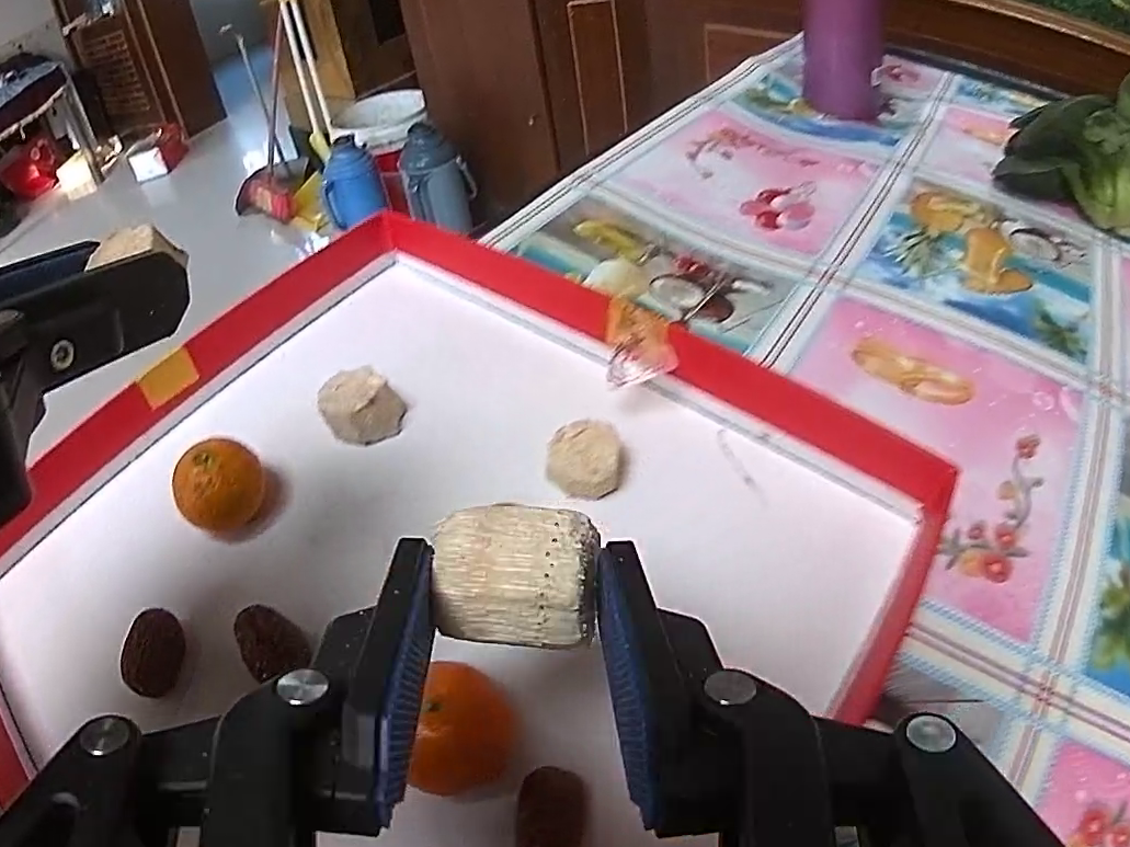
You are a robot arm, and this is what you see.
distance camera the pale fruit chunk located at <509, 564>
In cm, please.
11.0 centimeters.

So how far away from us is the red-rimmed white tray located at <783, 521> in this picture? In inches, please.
7.7 inches.

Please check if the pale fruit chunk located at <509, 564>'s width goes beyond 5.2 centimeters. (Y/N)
N.

